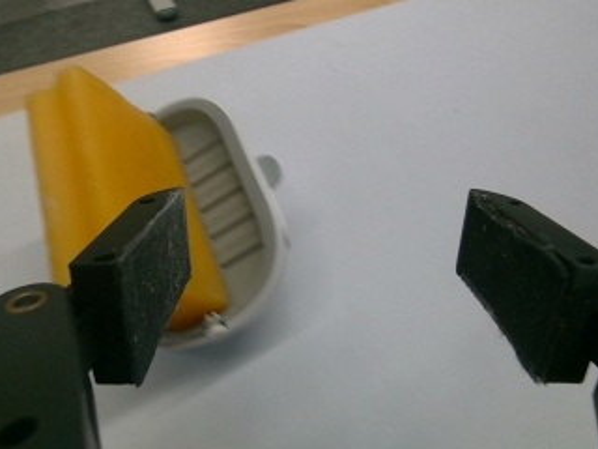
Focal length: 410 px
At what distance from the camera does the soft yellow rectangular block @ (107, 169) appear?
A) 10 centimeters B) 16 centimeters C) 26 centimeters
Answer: B) 16 centimeters
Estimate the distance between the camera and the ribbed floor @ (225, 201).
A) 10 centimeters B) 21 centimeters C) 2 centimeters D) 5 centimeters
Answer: B) 21 centimeters
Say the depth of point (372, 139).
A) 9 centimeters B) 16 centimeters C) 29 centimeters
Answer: C) 29 centimeters
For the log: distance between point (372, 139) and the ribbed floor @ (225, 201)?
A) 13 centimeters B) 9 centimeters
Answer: A) 13 centimeters
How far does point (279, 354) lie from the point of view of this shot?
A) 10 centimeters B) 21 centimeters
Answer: B) 21 centimeters
